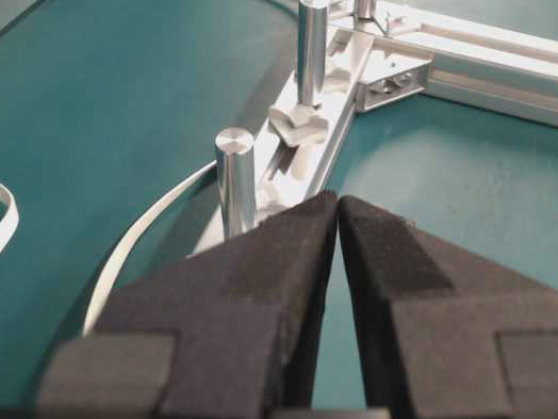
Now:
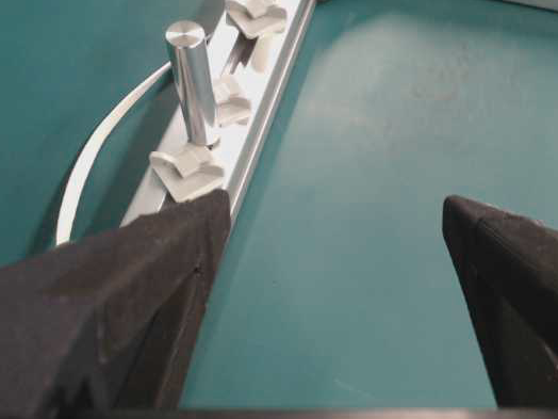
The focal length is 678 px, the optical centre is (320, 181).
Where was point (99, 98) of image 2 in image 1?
[136, 197]
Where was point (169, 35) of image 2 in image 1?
[220, 141]
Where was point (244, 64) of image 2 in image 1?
[283, 172]
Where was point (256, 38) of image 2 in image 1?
[296, 147]
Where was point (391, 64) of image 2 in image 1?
[427, 178]
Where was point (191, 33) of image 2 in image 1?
[240, 140]
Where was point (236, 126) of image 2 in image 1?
hidden
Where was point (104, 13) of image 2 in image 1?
[147, 114]
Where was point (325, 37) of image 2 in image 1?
[362, 149]
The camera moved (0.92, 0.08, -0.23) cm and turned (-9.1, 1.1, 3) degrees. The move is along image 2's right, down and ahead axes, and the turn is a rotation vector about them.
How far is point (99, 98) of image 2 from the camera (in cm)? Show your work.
Match in image 1: (136, 197)
Lens distortion: small
Without the rotation = (136, 197) rotated by (9.1, -1.1, -3) degrees = (119, 99)
Disparity in x = 119 - 99 = 20 px
Pixels from centre = 119 - 320 = -201 px
Depth = (focal length * move right - pixels from centre * move ahead) / disparity = (678 * 0.92 - (-201) * (-0.23)) / 20 = (623.76 - 46.23) / 20 = 577.53 / 20 = 28.9 cm
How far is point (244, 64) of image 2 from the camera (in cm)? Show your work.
Match in image 1: (283, 172)
Lens distortion: small
Without the rotation = (283, 172) rotated by (9.1, -1.1, -3) degrees = (266, 65)
Disparity in x = 266 - 244 = 22 px
Pixels from centre = 266 - 320 = -54 px
Depth = (focal length * move right - pixels from centre * move ahead) / disparity = (678 * 0.92 - (-54) * (-0.23)) / 22 = (623.76 - 12.42) / 22 = 611.34 / 22 = 27.8 cm
